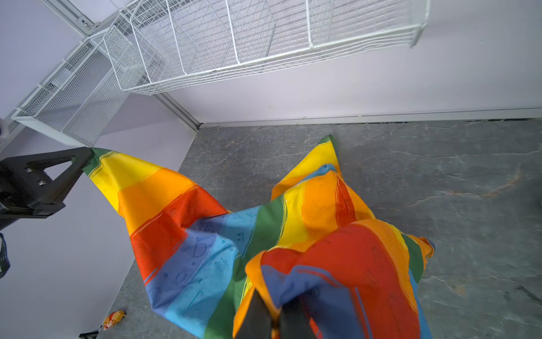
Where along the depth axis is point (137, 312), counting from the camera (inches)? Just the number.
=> 20.4
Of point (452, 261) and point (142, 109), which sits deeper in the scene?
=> point (142, 109)
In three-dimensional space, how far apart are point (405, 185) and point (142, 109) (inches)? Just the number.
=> 32.1
